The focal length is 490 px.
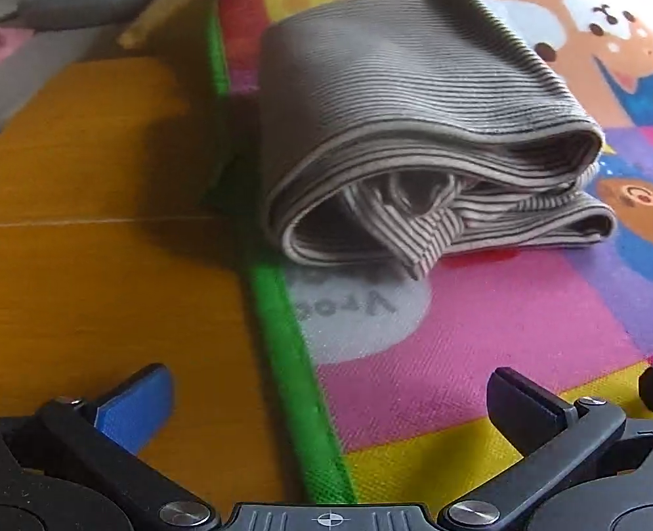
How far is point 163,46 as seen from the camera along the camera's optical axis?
0.436 m

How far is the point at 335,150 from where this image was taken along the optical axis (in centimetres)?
17.2

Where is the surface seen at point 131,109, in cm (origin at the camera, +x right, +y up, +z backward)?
(-14.0, 11.1, -32.2)

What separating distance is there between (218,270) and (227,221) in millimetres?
33

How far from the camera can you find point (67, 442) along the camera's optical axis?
3.06 inches

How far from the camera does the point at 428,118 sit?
17.4cm

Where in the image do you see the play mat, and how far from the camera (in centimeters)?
(491, 344), 17.8 centimeters

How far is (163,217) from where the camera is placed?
0.739ft

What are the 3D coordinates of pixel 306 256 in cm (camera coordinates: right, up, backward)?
(-0.8, 0.3, -19.3)

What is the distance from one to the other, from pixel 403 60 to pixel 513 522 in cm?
20.2

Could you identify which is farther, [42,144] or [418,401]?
[42,144]

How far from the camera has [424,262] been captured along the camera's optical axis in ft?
0.628

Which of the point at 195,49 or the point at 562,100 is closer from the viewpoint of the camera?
the point at 562,100

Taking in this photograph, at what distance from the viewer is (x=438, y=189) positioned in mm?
181

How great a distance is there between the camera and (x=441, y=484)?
0.135 metres

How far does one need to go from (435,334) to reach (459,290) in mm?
28

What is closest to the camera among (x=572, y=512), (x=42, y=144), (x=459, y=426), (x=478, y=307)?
(x=572, y=512)

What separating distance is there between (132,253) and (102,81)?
0.242 metres
